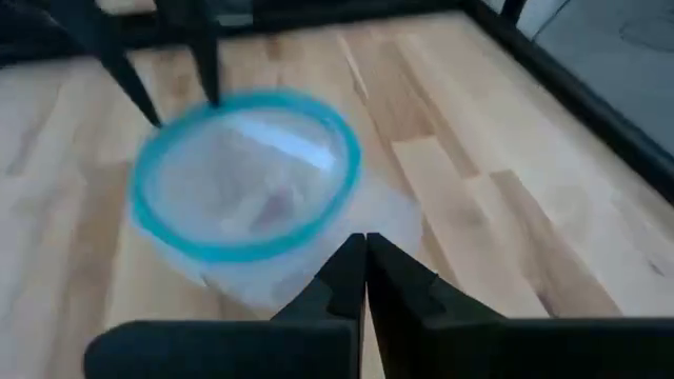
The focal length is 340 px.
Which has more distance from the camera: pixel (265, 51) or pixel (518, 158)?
pixel (265, 51)
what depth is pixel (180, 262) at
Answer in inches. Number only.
8.9
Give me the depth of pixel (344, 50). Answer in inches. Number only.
15.3
